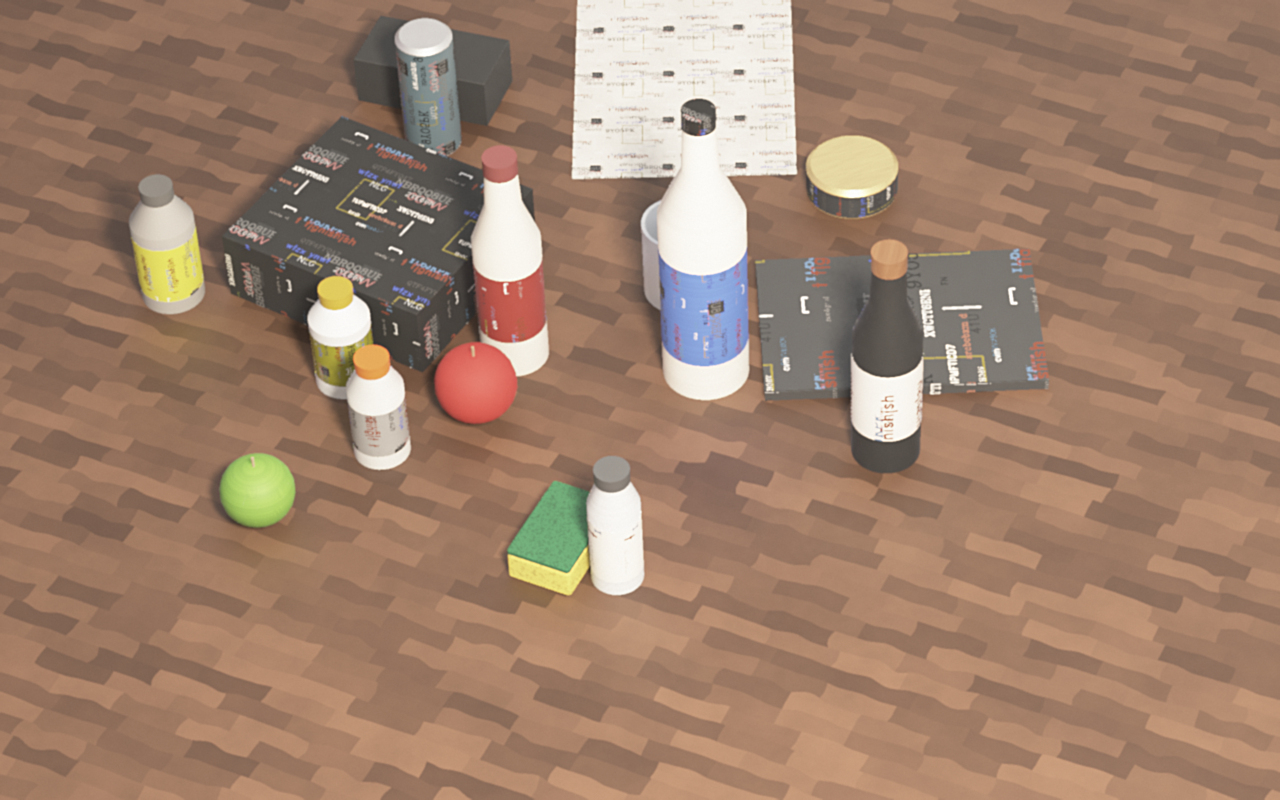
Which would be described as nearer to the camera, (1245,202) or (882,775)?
(882,775)

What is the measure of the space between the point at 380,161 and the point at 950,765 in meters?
0.825

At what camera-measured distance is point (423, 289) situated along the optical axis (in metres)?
3.211

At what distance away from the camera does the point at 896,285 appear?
2.999 metres

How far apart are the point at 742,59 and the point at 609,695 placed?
814mm

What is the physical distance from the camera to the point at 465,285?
325.2 cm

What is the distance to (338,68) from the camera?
354.5 centimetres

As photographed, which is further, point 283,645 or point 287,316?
point 287,316

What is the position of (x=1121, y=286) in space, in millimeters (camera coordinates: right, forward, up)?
(434, 3288, 102)

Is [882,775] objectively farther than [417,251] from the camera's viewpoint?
No

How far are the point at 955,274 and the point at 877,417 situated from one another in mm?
256

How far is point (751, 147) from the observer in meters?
3.441

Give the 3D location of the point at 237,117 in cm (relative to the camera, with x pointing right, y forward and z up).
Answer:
(-38.6, 349.8, 27.1)

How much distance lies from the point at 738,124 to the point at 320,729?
0.817m

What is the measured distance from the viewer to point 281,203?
3.298 metres

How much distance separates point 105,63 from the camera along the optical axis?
3563 mm

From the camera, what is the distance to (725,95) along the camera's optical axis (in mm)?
3496
